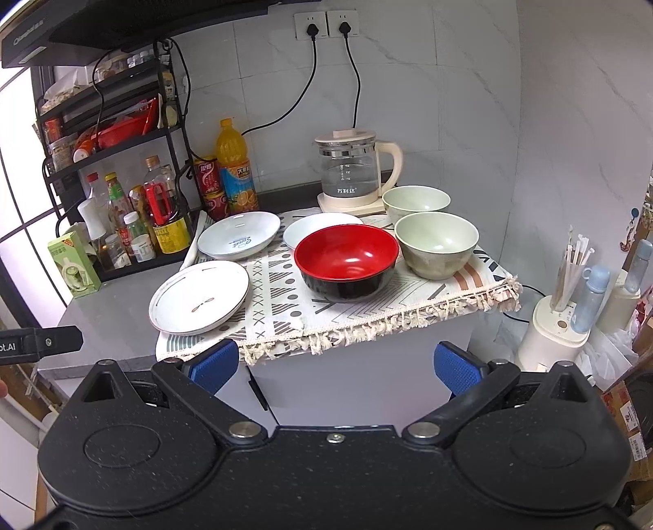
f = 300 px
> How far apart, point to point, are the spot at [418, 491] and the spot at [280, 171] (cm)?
84.6
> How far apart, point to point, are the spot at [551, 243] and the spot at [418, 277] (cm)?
76.5
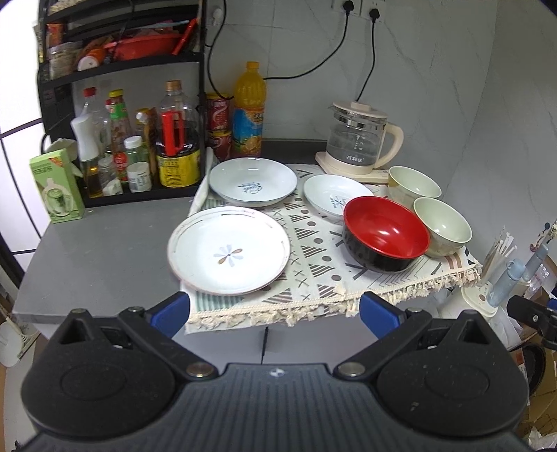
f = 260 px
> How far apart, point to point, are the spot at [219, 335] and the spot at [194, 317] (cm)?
12.0
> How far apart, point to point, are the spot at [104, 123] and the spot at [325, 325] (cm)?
66.1
